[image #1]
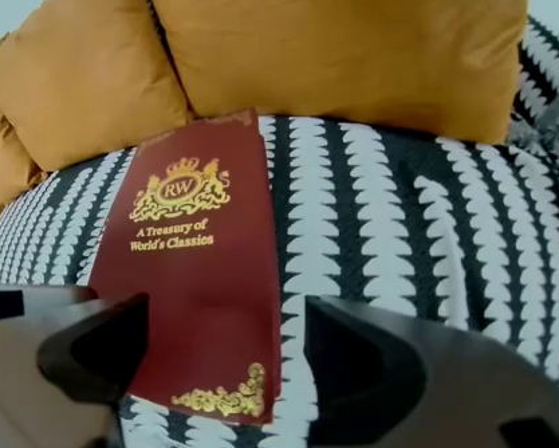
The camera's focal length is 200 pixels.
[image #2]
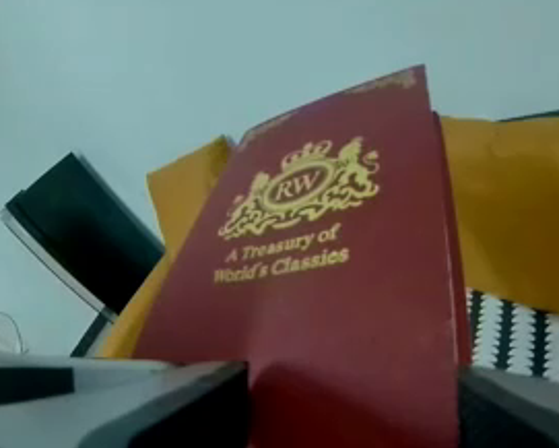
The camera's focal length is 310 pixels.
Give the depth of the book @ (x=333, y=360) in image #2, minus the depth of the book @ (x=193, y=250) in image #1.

-2.9 centimetres

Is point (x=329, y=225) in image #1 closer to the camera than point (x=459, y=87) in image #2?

Yes

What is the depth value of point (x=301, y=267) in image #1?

17.8 centimetres

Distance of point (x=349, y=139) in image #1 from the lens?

23.6 centimetres

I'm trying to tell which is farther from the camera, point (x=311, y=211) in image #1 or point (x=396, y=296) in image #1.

Point (x=311, y=211) in image #1

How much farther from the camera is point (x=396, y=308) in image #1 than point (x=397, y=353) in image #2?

5.8 centimetres

